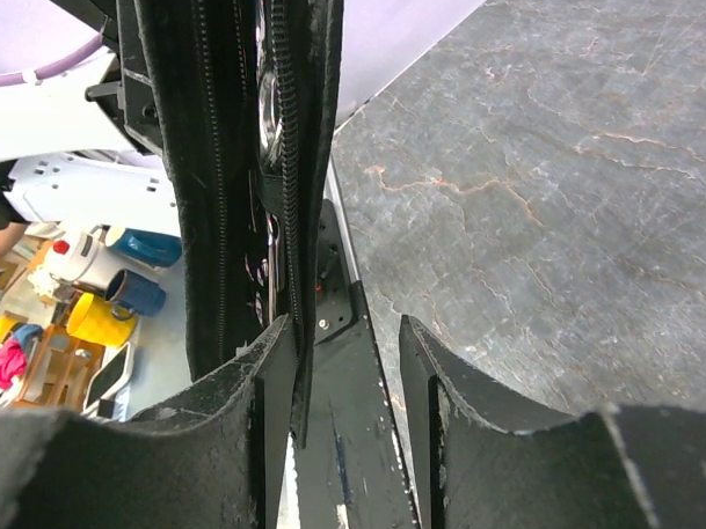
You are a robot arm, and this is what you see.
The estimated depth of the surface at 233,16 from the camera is 112 mm.
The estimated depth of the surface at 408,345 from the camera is 122 mm.
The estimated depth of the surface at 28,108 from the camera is 331 mm.
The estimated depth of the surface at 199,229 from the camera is 140 mm.
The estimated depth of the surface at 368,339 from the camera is 445 mm.
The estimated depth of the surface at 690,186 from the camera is 312 mm.
